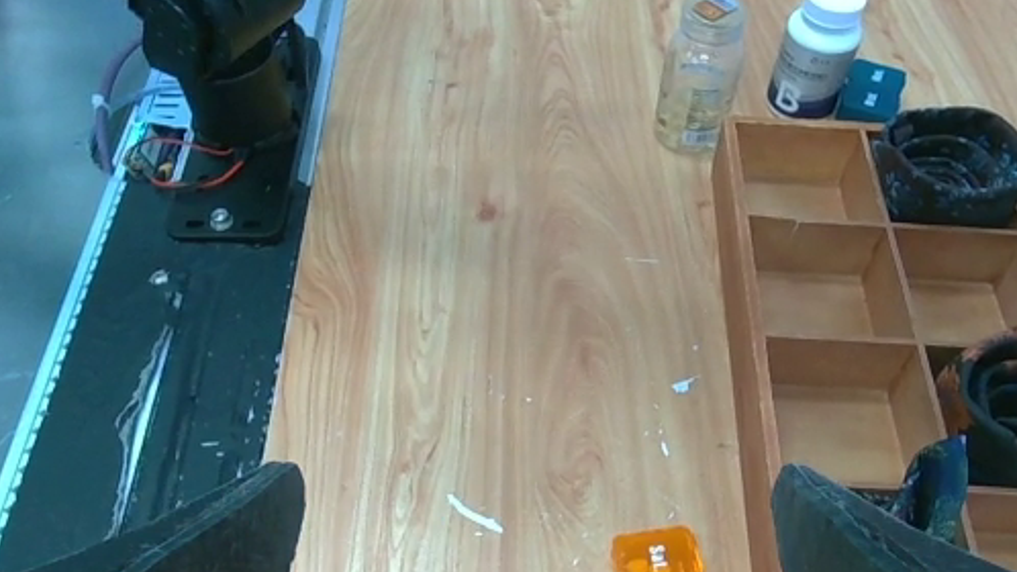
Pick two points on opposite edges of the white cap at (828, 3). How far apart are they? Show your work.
Actual span ~ 4.1 cm
Edges: (803, 3), (866, 3)
Apparent span = 866 - 803 = 63 px
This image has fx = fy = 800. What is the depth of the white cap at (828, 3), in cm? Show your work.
Depth = focal length * actual span / apparent span = 800 * 4.1 / 63 = 52.1 cm
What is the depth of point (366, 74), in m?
0.582
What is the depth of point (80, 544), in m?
0.379
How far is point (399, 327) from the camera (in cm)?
46.0
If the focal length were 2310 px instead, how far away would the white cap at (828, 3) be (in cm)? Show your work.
Depth = focal length * actual span / apparent span = 2310 * 4.1 / 63 = 150.3 cm
